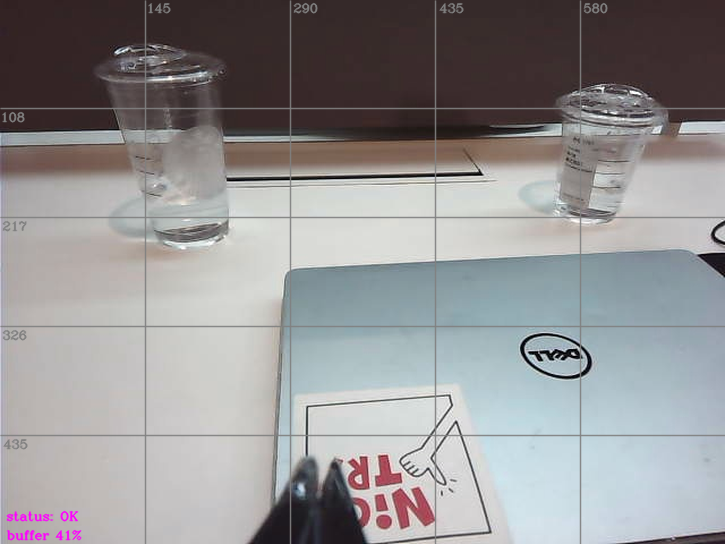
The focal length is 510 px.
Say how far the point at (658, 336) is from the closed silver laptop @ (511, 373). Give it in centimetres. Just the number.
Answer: 10.7
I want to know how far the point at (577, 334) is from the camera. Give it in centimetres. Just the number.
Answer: 33.1
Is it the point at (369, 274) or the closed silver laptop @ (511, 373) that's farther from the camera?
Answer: point at (369, 274)
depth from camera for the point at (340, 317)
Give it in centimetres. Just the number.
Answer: 34.8
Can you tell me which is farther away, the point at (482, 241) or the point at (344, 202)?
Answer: point at (344, 202)
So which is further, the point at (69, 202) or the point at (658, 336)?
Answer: point at (69, 202)
